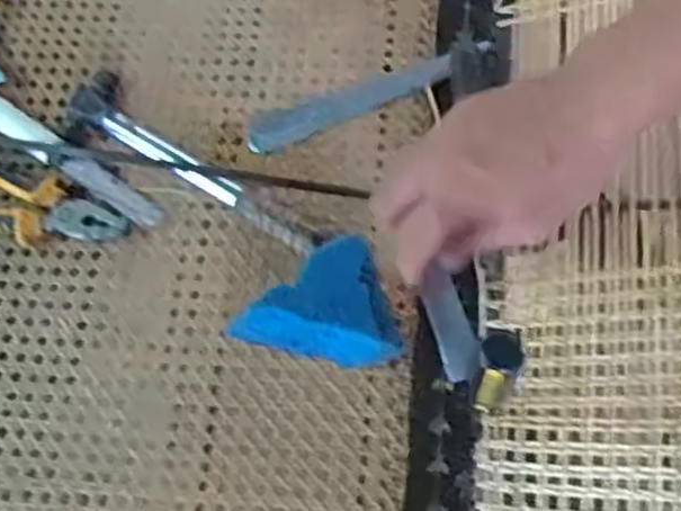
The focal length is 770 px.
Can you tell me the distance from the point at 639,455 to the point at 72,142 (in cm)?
43.0

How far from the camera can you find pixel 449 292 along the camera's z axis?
50.4 centimetres

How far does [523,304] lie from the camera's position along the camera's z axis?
1.606 feet

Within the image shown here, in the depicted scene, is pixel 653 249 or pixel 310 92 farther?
pixel 310 92

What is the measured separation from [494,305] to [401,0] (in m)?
0.247

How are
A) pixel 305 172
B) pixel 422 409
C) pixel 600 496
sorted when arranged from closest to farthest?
1. pixel 600 496
2. pixel 422 409
3. pixel 305 172

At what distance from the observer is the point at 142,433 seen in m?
0.496

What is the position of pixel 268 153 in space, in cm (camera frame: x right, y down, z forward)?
(-5.2, -7.3, 55.3)

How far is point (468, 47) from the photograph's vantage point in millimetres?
545

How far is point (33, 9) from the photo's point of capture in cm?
60.4

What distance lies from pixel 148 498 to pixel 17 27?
0.370 metres

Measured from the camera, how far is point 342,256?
0.474 metres

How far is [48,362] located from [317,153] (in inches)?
9.09

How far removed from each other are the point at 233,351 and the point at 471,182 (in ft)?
0.680

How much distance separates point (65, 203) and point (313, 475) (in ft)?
0.828

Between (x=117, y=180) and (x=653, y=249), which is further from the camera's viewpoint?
(x=117, y=180)

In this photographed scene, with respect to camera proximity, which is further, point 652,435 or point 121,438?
point 121,438

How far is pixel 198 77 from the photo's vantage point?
22.63 inches

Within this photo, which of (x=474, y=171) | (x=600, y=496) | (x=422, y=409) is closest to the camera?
(x=474, y=171)

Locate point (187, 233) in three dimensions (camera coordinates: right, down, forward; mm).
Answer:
(-106, -15, 535)

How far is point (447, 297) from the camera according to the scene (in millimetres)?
503

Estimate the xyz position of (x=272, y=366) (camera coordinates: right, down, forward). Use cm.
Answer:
(-4.4, 7.2, 50.2)

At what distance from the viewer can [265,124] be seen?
1.838 feet
